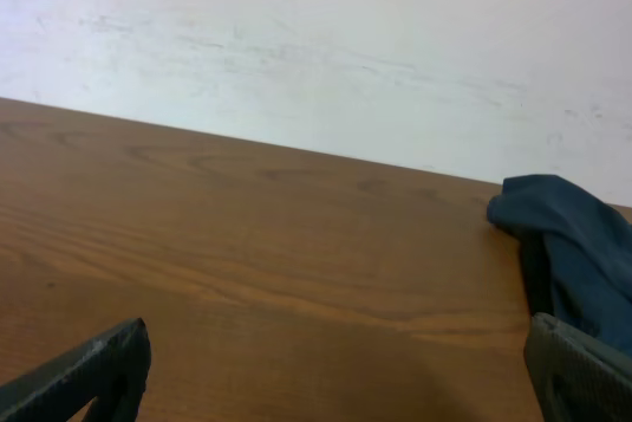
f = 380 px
Could you work out how far sideways the hand must move to line up with the navy cloth at pixel (619, 278), in cm? Roughly is fine. Don't use digits. -> Right: twenty-eight centimetres
Going 30 centimetres along the direction the fingers point: short of the navy cloth at pixel (619, 278) still? -> Nope
